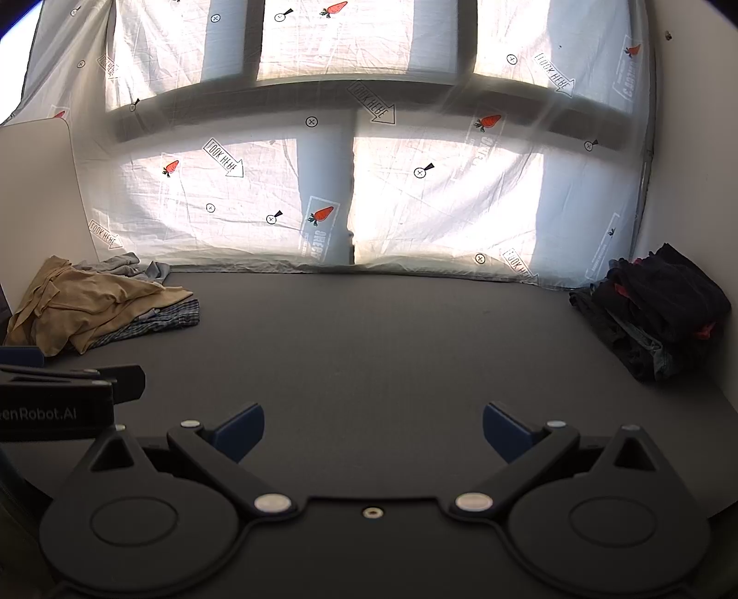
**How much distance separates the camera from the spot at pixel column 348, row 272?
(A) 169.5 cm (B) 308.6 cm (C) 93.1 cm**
(C)

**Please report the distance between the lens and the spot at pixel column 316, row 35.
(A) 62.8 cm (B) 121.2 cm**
(A)

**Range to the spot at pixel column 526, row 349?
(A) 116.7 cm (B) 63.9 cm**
(B)

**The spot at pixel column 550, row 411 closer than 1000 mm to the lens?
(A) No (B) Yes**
(B)

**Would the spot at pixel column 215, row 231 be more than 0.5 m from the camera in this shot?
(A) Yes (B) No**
(A)

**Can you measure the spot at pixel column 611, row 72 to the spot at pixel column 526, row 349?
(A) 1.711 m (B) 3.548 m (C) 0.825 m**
(C)

